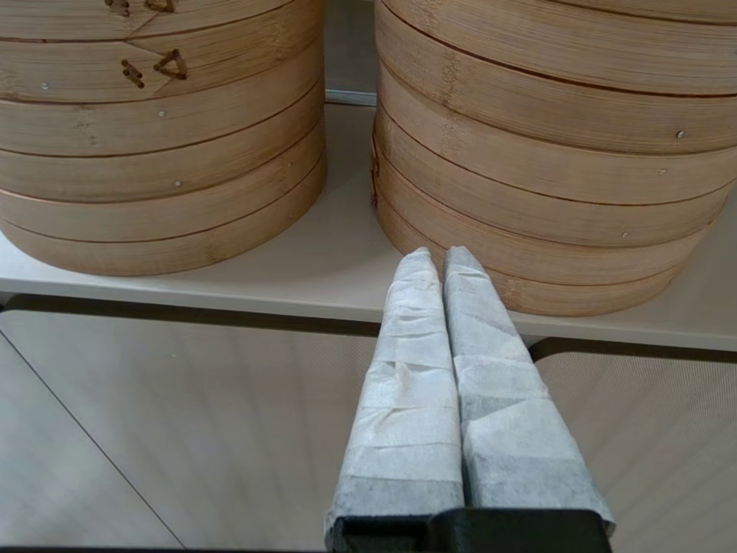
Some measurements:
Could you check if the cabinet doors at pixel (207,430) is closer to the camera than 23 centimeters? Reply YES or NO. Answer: NO
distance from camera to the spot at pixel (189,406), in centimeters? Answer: 44.1 centimeters
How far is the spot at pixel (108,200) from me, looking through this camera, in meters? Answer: 0.309 meters
